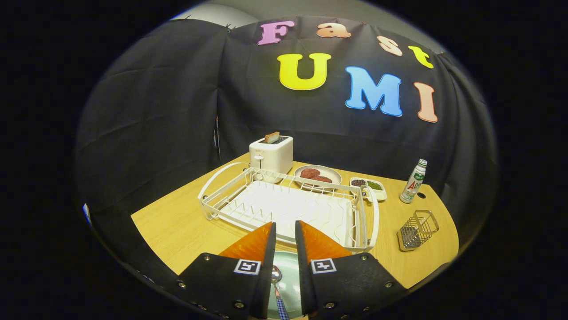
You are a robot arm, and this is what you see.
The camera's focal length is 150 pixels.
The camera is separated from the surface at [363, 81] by 61.4 centimeters.
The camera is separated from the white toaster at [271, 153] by 50.3 centimeters.
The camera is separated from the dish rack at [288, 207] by 43.8 centimeters.
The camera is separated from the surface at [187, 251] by 22.1 centimeters.
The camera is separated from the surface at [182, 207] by 38.5 centimeters.
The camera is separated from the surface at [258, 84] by 76.8 centimeters.
